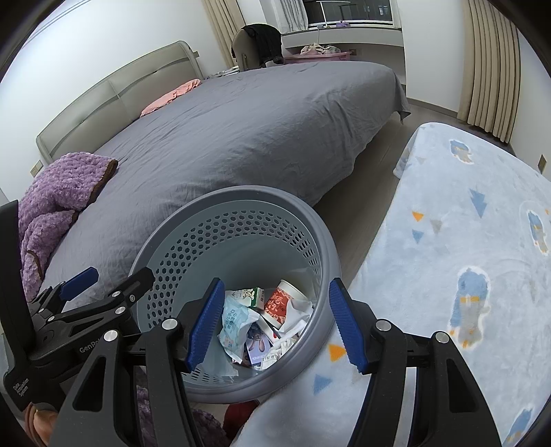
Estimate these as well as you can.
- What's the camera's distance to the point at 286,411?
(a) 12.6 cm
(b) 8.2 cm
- (a) 12.6 cm
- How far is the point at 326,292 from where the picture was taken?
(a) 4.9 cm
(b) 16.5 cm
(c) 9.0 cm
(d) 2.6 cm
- (b) 16.5 cm
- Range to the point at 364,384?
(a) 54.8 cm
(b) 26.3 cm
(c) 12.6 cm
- (c) 12.6 cm
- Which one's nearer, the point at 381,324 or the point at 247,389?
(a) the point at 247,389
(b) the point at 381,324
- (b) the point at 381,324
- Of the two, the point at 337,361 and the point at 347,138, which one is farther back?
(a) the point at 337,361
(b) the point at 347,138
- (b) the point at 347,138
